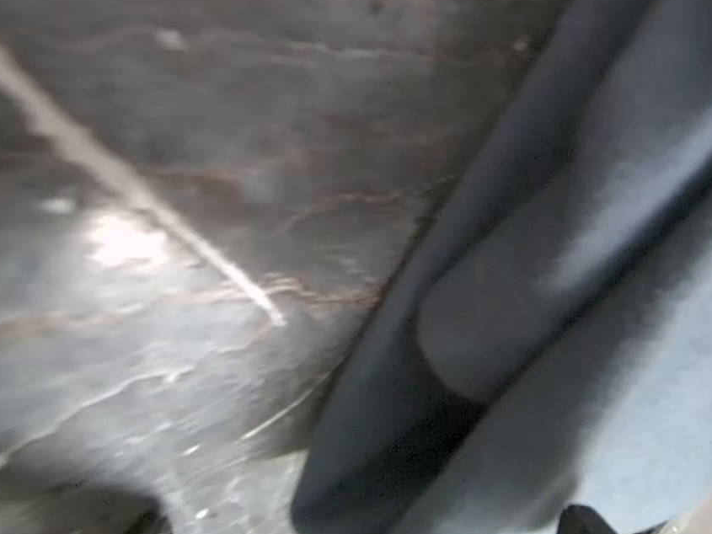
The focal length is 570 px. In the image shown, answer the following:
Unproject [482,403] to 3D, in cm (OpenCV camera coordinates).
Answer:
(2.4, 2.4, 11.0)

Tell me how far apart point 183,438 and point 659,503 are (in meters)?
0.115

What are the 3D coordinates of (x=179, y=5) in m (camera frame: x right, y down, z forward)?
(-0.017, -0.024, 0.055)

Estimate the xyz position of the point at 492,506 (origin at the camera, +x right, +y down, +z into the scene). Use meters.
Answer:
(0.024, 0.039, 0.103)

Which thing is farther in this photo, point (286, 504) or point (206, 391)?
point (286, 504)

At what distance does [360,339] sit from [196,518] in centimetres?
4.3

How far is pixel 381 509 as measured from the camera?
11.0cm

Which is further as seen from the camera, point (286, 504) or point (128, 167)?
point (286, 504)

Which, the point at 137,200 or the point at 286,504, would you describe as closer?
the point at 137,200

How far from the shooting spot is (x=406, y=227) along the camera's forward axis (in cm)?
9.4

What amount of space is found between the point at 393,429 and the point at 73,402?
0.190ft

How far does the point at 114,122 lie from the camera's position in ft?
0.189

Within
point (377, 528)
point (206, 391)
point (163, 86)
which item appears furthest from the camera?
point (377, 528)

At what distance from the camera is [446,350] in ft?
0.326

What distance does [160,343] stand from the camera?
7.8cm

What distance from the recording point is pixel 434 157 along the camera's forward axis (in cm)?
8.7

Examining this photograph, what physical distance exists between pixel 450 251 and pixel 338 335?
24 millimetres

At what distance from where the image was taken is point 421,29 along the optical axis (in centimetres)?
7.2

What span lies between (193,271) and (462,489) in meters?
0.061

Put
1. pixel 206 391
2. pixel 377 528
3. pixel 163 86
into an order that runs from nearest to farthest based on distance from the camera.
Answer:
pixel 163 86 → pixel 206 391 → pixel 377 528

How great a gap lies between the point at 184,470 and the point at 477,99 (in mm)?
74

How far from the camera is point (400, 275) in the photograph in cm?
9.8

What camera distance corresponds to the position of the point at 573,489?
10.4cm
